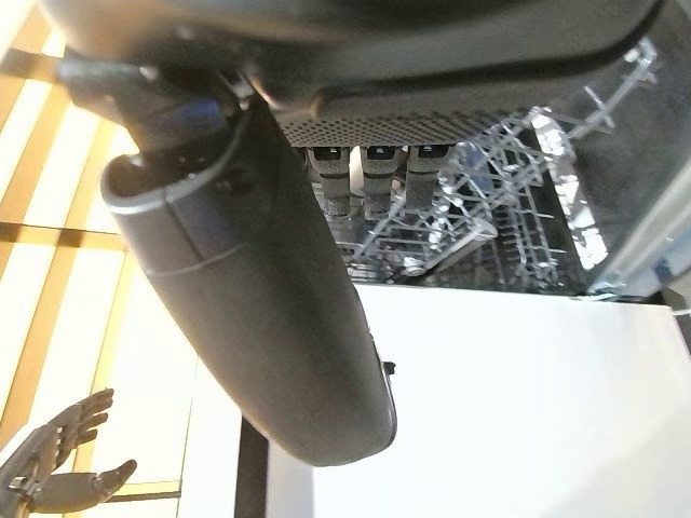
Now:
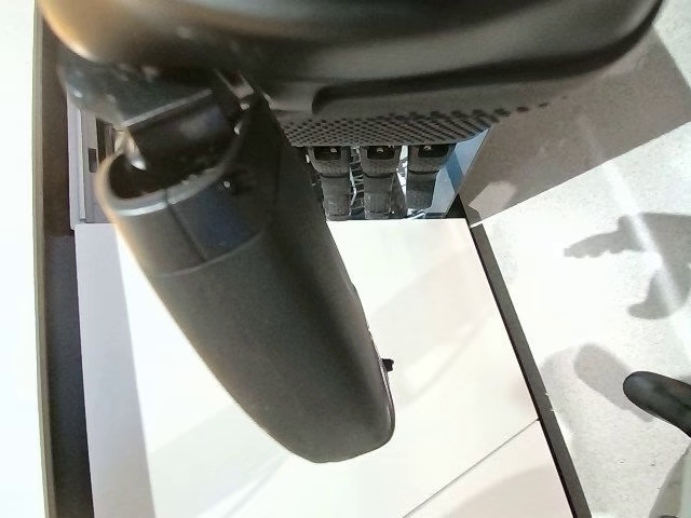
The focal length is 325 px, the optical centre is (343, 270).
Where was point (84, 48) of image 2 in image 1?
on the gripper
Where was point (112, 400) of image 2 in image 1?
[277, 460]
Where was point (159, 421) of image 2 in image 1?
[314, 492]
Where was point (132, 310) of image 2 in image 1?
hidden
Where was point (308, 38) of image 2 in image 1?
on the gripper
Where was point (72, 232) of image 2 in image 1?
hidden
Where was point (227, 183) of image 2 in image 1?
on the gripper
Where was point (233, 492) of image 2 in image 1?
out of view
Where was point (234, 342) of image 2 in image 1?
on the gripper
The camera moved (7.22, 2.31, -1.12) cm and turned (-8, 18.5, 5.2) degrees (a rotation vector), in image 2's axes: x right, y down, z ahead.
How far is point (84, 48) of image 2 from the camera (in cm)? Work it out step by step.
Same point in image 1: it moves with the camera, so can't triangulate
Estimated depth ≈ 4.3 cm
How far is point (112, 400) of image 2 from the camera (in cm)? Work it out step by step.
Same point in image 1: (277, 460)
Lens distortion: small
Corrected for the turn = (277, 460) rotated by (8, -18.5, -5.2) degrees = (183, 431)
Disparity in x = 183 − 112 = 71 px
Pixels from centre = 183 − 343 = -160 px
Depth = (focal length × move right − pixels from centre × move ahead) / disparity = (325 × 7.22 − (-160) × (-1.12)) / 71 = (2346.5 − 179.2) / 71 = 2167.3 / 71 = 30.5 cm
